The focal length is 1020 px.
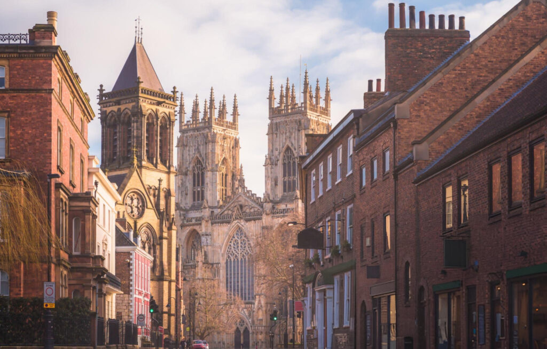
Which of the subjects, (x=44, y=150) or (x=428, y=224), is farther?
(x=44, y=150)

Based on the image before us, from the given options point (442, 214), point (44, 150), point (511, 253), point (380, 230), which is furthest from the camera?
point (44, 150)

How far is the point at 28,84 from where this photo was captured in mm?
41250

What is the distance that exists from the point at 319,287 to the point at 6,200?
16818 millimetres

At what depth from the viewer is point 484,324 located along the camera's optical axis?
23781 millimetres

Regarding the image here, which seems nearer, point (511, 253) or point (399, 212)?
point (511, 253)

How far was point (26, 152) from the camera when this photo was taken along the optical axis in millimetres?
40938

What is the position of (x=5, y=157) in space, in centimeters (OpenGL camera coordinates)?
(-1081, 67, -4091)

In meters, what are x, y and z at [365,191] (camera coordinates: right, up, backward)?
(3.25, -0.61, -36.06)

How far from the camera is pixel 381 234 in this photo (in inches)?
1336

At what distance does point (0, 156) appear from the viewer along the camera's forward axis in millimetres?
41062

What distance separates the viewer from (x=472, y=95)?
32250mm

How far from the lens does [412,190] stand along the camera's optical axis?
30.1m

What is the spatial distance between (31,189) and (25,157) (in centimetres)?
991

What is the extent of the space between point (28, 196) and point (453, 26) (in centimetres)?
1652

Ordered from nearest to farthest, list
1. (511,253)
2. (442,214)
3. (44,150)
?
1. (511,253)
2. (442,214)
3. (44,150)

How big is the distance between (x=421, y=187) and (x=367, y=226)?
6.66 meters

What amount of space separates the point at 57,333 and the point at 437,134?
16313mm

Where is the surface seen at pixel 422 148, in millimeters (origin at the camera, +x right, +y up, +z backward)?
(4340, 745, -29516)

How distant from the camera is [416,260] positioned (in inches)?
1160

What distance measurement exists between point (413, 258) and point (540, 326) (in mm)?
9445

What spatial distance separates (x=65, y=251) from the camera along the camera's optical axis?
4416cm

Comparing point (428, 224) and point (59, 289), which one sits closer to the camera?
point (428, 224)
